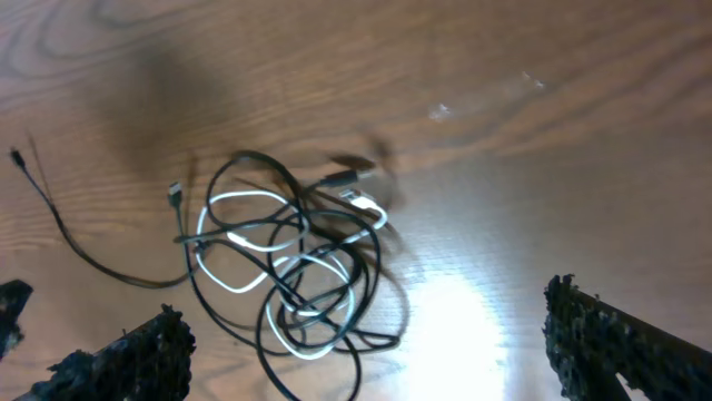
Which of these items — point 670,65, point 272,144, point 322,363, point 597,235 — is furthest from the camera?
point 322,363

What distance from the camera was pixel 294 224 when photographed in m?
0.35

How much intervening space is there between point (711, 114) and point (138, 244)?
56.3 cm

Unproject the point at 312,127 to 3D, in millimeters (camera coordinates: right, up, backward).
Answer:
(-37, 66, -334)

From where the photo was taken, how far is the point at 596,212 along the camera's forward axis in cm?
26.2

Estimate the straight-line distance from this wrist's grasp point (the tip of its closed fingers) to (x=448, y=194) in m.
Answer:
0.22

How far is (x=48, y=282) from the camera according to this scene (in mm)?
556

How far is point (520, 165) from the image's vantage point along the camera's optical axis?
27.5 cm

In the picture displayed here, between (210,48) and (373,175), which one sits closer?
(373,175)

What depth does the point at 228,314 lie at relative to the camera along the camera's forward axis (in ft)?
1.39

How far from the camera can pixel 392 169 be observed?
0.31m

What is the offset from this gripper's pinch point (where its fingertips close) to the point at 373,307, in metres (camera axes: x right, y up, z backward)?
(0.020, -0.070, -0.254)

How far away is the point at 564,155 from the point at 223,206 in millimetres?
326

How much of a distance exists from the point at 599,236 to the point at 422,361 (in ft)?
0.61

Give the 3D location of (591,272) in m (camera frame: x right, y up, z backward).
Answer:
(0.181, -0.055, -0.271)

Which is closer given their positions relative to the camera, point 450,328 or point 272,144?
point 450,328

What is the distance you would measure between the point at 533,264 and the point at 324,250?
0.573 ft

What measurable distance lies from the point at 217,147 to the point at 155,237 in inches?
6.21

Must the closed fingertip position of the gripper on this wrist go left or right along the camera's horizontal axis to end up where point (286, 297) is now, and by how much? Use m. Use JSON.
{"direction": "left", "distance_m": 0.054}

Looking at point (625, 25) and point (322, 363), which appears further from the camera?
point (322, 363)

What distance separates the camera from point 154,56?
0.39m

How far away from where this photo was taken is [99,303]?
0.52 m

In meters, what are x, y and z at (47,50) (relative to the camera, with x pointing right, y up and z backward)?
(-0.384, 0.186, -0.450)

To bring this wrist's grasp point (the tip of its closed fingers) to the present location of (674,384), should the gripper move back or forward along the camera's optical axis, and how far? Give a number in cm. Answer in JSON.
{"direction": "back", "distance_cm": 3.8}

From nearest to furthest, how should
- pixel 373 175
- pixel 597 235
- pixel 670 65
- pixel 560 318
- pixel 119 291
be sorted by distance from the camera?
pixel 560 318, pixel 670 65, pixel 597 235, pixel 373 175, pixel 119 291

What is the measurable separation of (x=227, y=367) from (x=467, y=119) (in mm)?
398

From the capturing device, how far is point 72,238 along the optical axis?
1.670 feet
